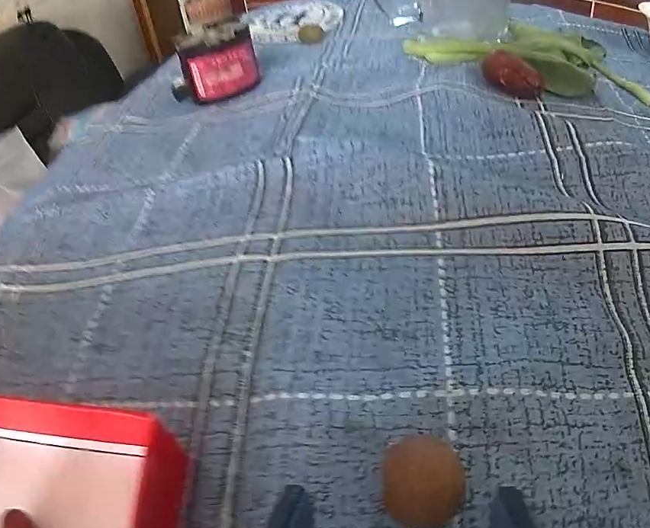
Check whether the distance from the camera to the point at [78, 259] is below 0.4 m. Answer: Yes
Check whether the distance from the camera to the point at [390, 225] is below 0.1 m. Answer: No
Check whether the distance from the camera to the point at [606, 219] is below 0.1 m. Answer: No
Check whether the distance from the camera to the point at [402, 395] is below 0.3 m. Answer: Yes
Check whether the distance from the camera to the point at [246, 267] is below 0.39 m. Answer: Yes
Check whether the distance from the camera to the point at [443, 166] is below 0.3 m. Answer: Yes
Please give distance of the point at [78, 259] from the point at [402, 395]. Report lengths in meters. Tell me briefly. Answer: As the crow flies, the point at [78, 259] to the point at [402, 395] is 0.193 m.
